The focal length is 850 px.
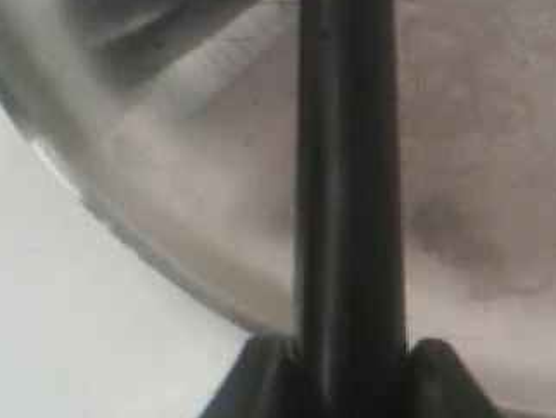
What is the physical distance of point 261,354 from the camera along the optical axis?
0.375 ft

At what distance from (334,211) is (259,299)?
0.05 metres

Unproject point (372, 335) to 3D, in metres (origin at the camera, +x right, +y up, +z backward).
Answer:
(0.013, -0.018, -0.116)

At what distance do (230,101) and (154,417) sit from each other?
0.207 feet

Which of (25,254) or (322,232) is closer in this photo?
(322,232)

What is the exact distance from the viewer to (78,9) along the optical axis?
0.564ft

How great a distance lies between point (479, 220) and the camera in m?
0.16

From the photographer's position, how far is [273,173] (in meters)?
0.17

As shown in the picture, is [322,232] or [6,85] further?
[6,85]

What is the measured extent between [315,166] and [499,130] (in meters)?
0.06

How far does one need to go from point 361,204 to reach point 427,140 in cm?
5.0

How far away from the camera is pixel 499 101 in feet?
0.54

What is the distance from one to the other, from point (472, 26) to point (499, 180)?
3.1cm

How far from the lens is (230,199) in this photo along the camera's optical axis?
168 mm

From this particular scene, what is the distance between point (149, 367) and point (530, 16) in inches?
4.00

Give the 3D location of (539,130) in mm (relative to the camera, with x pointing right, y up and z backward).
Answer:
(51, 15, -164)

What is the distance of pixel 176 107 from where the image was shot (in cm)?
17.0

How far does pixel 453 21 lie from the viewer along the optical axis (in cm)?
16.8

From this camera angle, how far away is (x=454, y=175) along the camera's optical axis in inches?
6.49

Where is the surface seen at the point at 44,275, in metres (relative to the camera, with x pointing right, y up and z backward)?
(-0.045, -0.013, -0.170)
